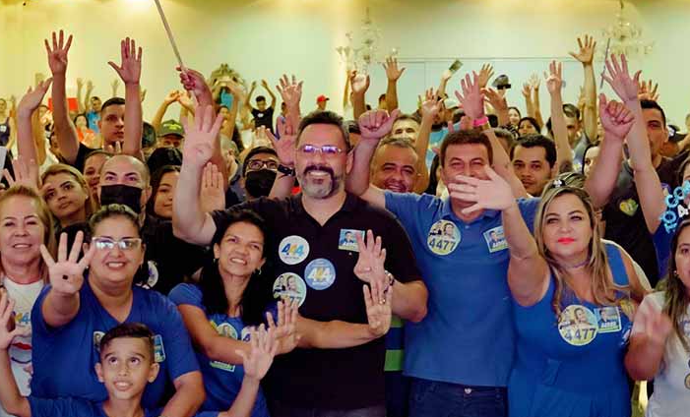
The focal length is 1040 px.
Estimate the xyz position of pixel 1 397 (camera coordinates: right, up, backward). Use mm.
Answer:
(-1010, -557, -3042)

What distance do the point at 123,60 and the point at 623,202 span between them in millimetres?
2322

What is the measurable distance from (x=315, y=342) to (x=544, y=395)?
0.75 metres

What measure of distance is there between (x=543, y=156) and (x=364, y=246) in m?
1.81

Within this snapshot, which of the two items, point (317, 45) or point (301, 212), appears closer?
point (301, 212)

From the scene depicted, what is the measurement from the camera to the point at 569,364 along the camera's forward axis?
10.7 feet

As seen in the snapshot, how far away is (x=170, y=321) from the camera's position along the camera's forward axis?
3186mm

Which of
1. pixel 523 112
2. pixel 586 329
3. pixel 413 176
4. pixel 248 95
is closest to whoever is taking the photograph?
pixel 586 329

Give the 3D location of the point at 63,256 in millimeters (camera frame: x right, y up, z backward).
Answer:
(-800, -136, -2941)

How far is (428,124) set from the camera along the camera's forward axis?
5082 millimetres

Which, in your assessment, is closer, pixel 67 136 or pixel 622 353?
pixel 622 353

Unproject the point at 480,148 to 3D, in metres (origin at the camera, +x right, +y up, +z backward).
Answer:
(0.49, 0.22, -3.75)

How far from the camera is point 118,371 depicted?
2.99 meters

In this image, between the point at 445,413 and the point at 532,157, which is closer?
the point at 445,413

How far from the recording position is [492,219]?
11.8 feet

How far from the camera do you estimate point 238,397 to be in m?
3.13

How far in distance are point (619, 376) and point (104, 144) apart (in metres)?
3.76

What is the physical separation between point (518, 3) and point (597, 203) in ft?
45.9

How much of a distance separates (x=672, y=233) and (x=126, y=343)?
6.35 feet

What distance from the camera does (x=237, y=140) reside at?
9669 mm

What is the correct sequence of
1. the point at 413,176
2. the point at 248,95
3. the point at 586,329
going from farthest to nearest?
1. the point at 248,95
2. the point at 413,176
3. the point at 586,329

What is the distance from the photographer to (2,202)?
3.44 m

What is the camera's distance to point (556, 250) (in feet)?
10.8
